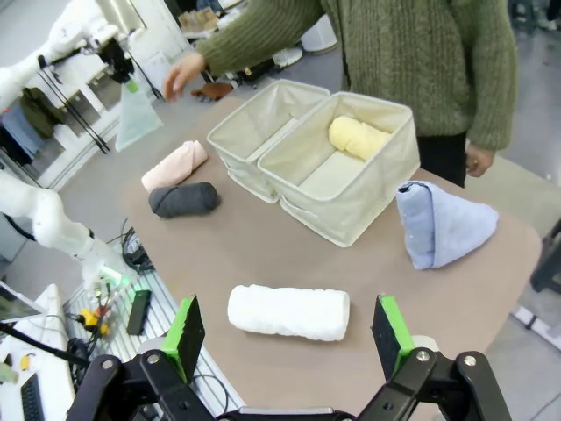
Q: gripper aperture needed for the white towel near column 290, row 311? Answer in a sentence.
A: For the white towel near column 290, row 311, the width is 82 mm.
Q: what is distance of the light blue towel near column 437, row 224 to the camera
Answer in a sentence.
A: From the lens, the light blue towel near column 437, row 224 is about 437 mm away.
